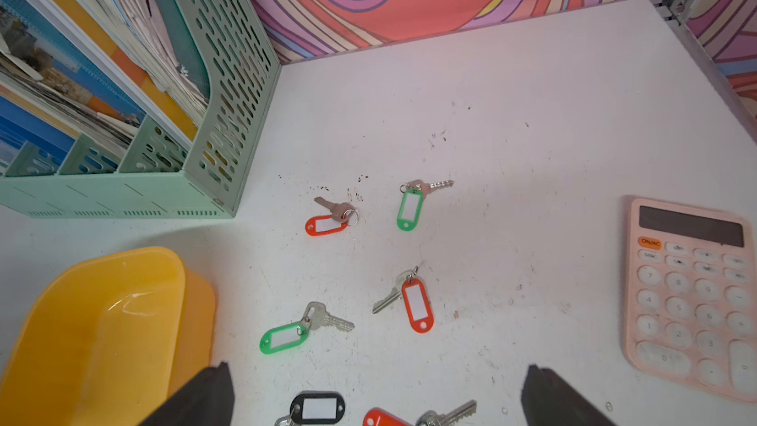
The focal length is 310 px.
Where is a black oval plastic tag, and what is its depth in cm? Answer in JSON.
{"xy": [316, 407], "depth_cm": 27.3}
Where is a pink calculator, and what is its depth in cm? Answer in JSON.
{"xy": [694, 333], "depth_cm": 24.6}
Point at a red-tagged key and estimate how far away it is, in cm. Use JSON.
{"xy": [416, 300], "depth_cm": 29.9}
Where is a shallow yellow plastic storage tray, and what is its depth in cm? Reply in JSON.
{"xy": [114, 339], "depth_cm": 33.6}
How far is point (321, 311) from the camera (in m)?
0.310
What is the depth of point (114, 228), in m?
0.408
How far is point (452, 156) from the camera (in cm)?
36.9
